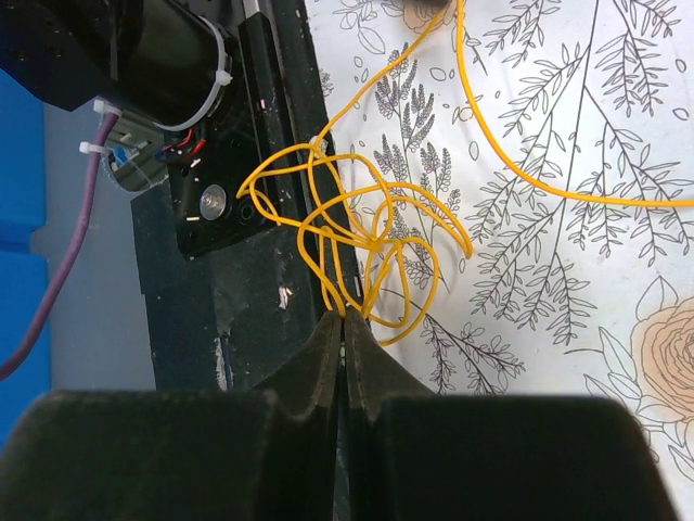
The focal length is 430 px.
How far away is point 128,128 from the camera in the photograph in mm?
290

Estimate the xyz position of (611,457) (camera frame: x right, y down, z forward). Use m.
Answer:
(0.019, 0.014, 0.031)

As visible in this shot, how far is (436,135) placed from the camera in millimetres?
182

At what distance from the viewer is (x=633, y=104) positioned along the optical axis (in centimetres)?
14.8

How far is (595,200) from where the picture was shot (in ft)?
0.496

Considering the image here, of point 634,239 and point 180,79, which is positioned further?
point 180,79

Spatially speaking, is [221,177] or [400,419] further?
[221,177]

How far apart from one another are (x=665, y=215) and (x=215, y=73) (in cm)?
21.5

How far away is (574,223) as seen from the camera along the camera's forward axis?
0.154m

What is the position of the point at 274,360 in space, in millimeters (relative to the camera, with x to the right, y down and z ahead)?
(-37, 49, 217)

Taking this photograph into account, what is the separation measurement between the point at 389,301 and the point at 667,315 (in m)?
0.099

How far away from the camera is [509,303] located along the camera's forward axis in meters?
0.162

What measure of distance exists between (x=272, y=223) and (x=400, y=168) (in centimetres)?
7.4

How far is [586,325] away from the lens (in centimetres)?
14.9

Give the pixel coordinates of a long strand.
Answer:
(541,186)

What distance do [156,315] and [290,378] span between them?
0.661ft

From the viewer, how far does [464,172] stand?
0.175 meters

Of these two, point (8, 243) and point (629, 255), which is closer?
point (629, 255)
